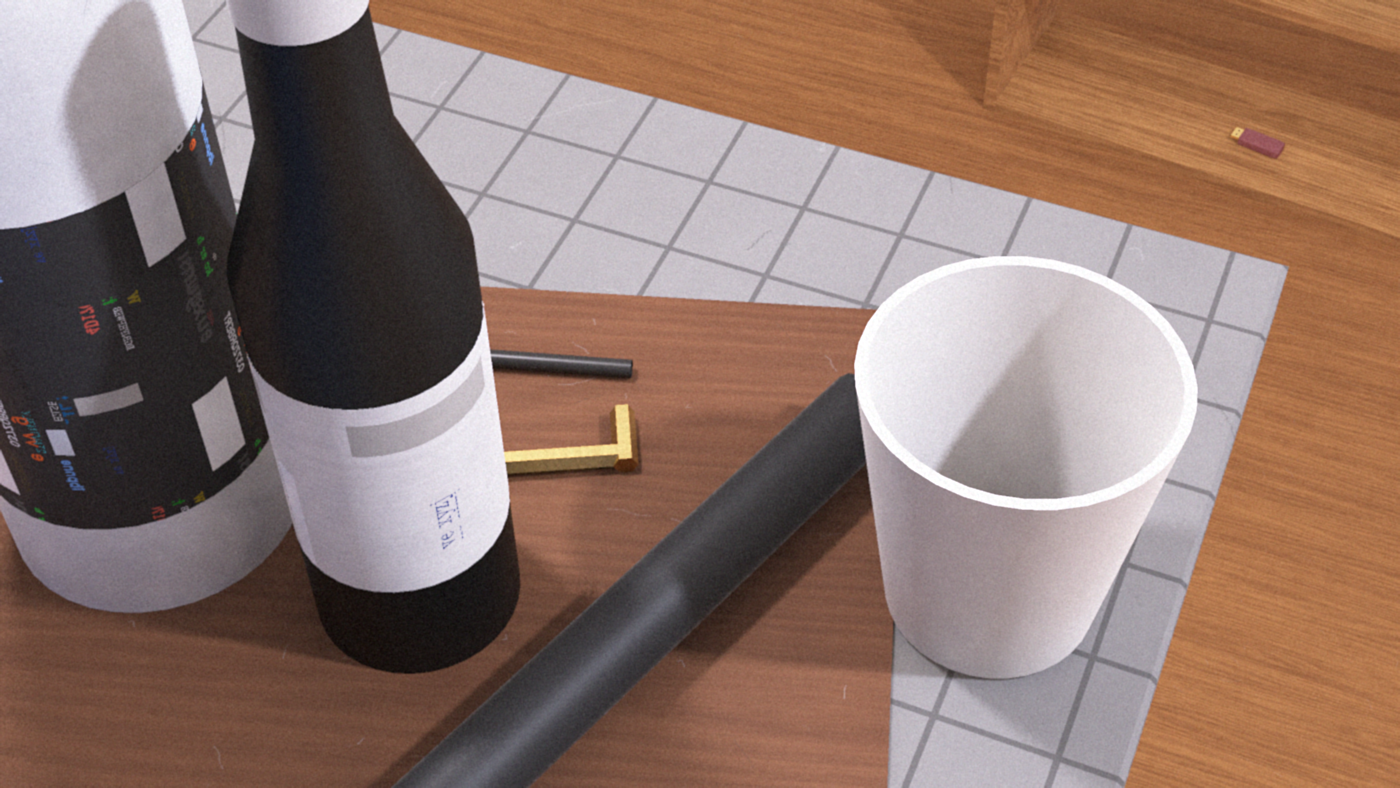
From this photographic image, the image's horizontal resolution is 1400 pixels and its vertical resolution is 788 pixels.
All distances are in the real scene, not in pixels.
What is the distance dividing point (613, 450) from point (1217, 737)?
1052 mm

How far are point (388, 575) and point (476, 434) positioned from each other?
5.0 cm

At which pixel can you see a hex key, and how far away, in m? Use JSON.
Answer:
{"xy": [586, 455], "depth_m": 0.606}

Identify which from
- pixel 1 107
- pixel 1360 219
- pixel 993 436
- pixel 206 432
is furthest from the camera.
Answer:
pixel 1360 219

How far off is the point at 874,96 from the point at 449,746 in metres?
1.599

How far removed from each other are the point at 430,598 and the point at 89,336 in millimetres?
115

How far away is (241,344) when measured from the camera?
21.17 inches

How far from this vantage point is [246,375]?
0.545 meters

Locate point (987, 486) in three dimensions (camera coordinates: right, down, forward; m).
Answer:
(0.086, 0.028, 0.589)

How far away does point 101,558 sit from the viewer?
55.8 centimetres

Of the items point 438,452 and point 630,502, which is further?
point 630,502

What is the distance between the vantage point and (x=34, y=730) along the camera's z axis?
0.552 meters

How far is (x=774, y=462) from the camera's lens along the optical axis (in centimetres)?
58.0

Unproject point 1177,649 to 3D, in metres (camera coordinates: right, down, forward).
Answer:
(0.385, 0.206, 1.589)

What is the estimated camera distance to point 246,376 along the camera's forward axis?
545 millimetres

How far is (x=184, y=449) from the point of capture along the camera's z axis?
53.6 cm

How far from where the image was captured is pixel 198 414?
53.2 centimetres
